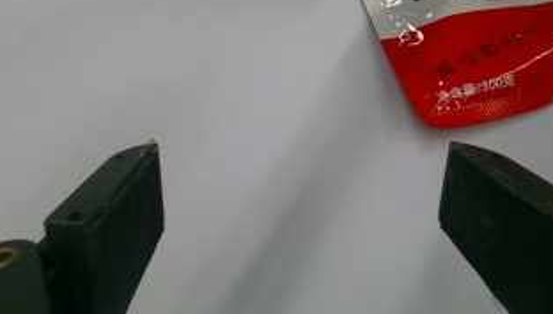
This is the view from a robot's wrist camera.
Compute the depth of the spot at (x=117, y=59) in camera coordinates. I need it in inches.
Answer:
about 9.0 in
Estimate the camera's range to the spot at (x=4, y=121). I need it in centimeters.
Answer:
about 21.1 cm
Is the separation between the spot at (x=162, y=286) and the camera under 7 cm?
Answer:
no
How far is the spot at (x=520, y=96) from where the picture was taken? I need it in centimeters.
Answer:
about 19.1 cm
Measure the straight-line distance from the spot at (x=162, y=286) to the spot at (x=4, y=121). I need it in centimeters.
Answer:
about 13.7 cm
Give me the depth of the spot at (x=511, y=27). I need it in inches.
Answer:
about 7.7 in
